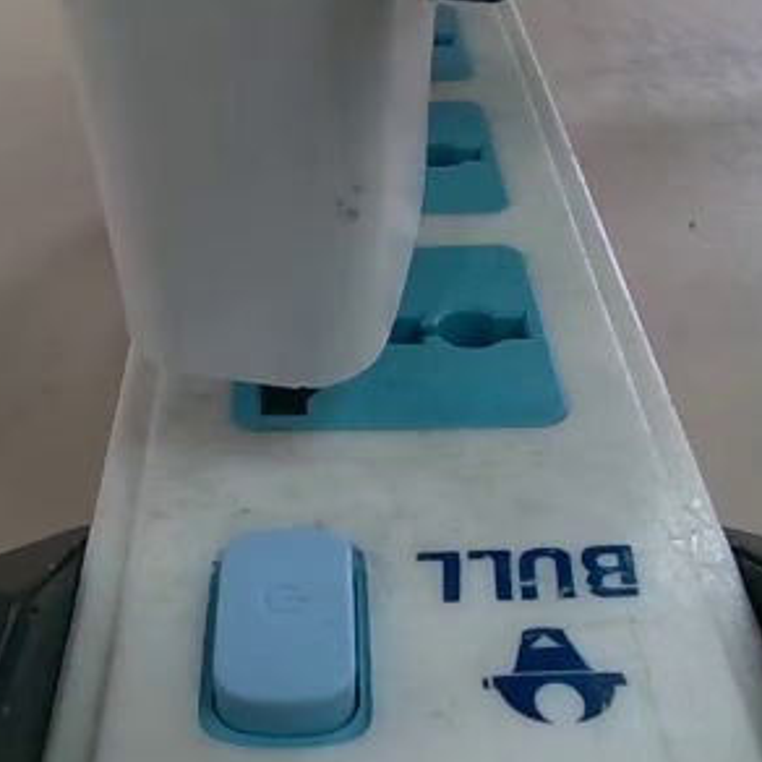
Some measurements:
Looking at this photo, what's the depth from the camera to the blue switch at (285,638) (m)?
0.079 meters

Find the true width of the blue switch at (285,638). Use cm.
1.2 centimeters

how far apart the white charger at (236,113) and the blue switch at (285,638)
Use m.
0.038 meters

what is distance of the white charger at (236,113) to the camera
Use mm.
72 millimeters

